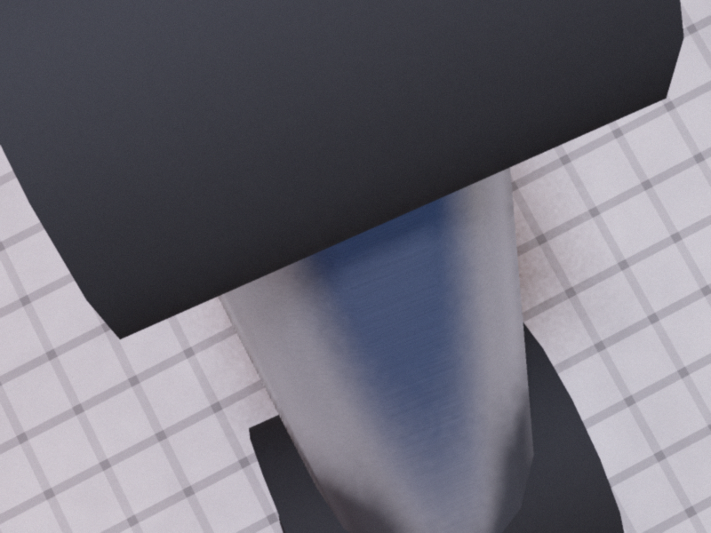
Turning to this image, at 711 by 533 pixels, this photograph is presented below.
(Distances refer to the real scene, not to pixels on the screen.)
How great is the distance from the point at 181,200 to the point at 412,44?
38 millimetres

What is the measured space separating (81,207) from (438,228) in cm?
7.7

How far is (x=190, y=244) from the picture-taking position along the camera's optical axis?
19.2cm

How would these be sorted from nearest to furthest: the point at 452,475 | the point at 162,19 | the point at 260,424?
1. the point at 162,19
2. the point at 452,475
3. the point at 260,424

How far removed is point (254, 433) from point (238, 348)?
153 millimetres

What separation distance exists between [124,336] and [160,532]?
38.2cm

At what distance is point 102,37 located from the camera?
174 millimetres

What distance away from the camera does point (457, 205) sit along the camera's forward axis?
0.785 ft

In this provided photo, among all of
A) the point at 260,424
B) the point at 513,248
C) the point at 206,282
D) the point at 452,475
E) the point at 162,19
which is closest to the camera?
the point at 162,19

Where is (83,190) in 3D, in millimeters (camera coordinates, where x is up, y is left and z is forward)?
(10, 36, 180)

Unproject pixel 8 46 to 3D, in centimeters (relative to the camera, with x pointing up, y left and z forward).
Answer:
(2.8, 4.4, 17.2)

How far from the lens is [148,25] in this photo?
175 millimetres

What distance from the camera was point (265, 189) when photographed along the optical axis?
0.623ft

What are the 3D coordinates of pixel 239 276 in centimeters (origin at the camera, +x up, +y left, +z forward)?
(-0.2, 1.8, 20.8)

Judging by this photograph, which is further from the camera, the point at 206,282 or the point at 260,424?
the point at 260,424

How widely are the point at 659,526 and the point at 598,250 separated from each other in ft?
0.397

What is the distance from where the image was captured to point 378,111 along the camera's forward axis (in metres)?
0.188

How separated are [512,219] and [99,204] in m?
0.118

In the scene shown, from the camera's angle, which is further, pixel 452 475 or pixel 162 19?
pixel 452 475

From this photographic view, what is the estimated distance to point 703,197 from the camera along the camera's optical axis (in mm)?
597

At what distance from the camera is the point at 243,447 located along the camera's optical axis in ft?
1.903

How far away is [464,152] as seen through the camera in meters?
0.202
